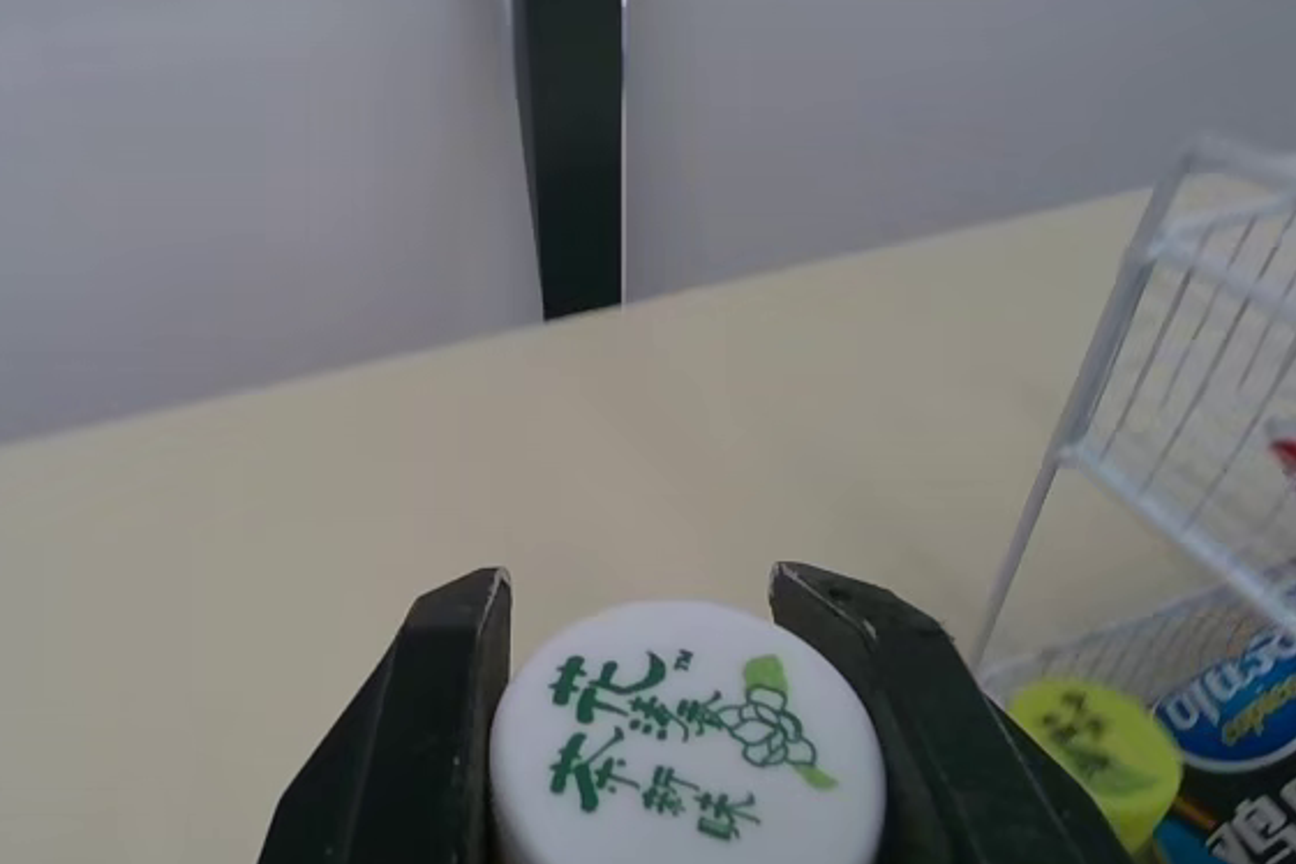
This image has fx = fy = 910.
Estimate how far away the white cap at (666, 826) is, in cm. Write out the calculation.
Real size ≈ 2.8 cm
Edge pixels: (499, 841), (881, 808)
Apparent size = √((881 − 499)² + (841 − 808)²) = 383 px
Distance = focal length × real size / apparent size = 910 × 2.8 / 383 = 6.7 cm
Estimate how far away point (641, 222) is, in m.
0.709
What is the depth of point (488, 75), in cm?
62.0
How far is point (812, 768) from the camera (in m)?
0.067
